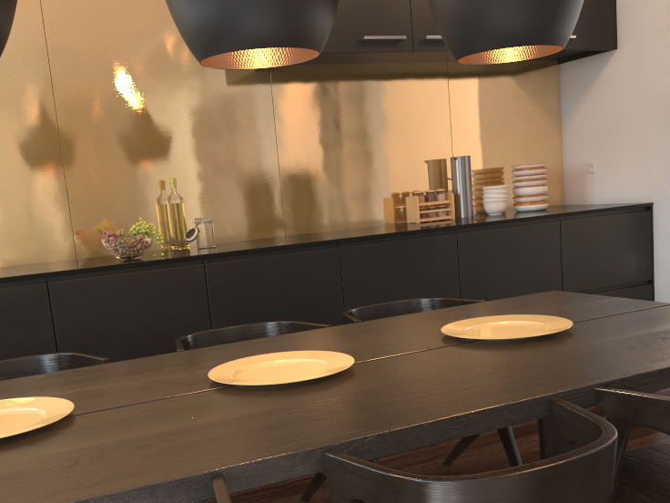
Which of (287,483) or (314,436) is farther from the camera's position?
(287,483)

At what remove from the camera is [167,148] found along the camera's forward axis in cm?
400

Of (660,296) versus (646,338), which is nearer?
(646,338)

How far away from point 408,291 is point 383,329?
4.56 ft

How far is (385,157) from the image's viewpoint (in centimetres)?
452

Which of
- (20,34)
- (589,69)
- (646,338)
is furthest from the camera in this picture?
(589,69)

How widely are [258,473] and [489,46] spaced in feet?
4.14

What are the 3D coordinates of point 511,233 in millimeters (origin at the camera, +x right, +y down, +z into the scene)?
(875, -85, 4034)

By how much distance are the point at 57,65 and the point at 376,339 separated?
2.32 meters

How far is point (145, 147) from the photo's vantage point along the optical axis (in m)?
3.95

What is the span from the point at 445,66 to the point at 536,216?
3.63 ft

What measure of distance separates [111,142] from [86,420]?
2466mm

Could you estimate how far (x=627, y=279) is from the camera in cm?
438

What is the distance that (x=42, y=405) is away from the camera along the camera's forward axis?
1.77 metres

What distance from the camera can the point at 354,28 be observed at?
3887mm

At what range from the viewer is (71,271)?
10.3ft

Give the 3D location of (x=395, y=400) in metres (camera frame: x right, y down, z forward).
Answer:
(0.12, 0.30, 1.60)

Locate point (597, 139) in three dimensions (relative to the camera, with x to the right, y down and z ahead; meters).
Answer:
(1.52, -0.64, 4.76)

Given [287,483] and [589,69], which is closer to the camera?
[287,483]

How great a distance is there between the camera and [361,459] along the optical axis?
4.22ft

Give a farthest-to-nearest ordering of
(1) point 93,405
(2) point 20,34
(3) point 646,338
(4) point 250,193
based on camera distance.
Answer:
(4) point 250,193, (2) point 20,34, (3) point 646,338, (1) point 93,405

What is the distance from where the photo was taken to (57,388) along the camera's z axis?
197cm

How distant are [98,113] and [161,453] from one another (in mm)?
2792
